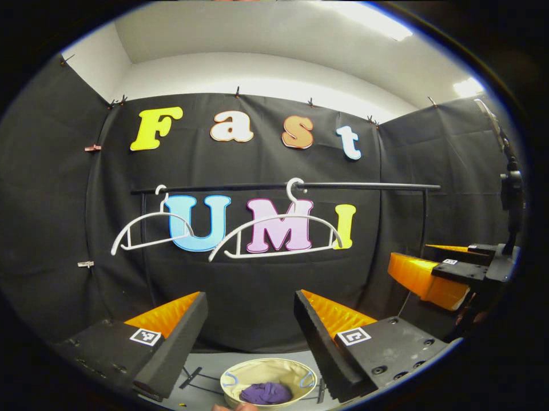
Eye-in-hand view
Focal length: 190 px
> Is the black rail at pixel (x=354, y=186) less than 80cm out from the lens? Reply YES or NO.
YES
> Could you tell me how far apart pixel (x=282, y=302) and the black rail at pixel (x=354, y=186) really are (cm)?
around 77.9cm
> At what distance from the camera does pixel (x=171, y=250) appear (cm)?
around 72.9cm
